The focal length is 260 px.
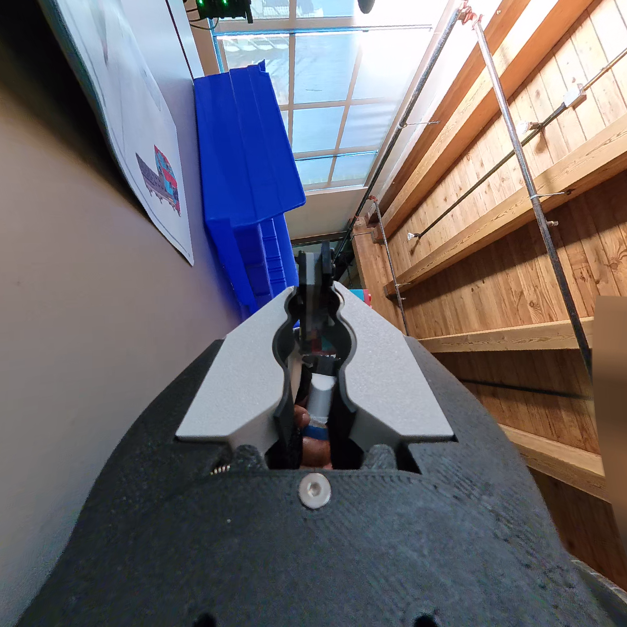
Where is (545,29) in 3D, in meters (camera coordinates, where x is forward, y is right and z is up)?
(1.996, 1.761, 2.157)

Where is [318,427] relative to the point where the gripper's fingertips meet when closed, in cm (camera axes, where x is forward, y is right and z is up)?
(8.9, 0.5, -12.1)

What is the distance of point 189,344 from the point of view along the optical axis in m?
0.166

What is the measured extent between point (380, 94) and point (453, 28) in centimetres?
94.7

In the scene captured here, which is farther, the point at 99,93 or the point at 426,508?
the point at 99,93

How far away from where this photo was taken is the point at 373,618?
0.122 feet

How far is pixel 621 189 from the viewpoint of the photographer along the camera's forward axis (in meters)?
1.899

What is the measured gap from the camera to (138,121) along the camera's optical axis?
143 millimetres

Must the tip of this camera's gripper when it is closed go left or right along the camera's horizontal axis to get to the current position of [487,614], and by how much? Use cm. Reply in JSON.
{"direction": "right", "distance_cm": 2.4}

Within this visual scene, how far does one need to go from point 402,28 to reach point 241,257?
3.389 meters

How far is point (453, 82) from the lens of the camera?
2737 millimetres

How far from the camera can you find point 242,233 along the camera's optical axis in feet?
0.865

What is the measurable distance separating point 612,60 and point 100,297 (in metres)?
3.174

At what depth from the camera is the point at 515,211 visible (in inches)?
94.33

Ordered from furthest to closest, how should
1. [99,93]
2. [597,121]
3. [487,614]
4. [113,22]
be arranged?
[597,121] > [113,22] > [99,93] > [487,614]

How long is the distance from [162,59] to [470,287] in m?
3.989

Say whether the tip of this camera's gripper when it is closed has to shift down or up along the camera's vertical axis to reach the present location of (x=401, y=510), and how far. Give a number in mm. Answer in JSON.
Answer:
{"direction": "down", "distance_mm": 52}

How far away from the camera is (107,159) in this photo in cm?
11.0

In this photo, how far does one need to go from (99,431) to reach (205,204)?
0.248m

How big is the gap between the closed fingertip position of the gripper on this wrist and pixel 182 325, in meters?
0.083

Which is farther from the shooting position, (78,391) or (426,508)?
(78,391)

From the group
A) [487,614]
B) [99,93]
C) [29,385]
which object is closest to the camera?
[487,614]

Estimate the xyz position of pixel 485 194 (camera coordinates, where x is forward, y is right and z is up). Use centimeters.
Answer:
(304.6, 199.1, 137.5)

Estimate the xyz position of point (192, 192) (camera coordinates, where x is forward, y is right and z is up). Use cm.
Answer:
(24.8, -11.4, 11.4)

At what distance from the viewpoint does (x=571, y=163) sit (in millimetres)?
1907

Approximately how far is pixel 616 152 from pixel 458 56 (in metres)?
1.901
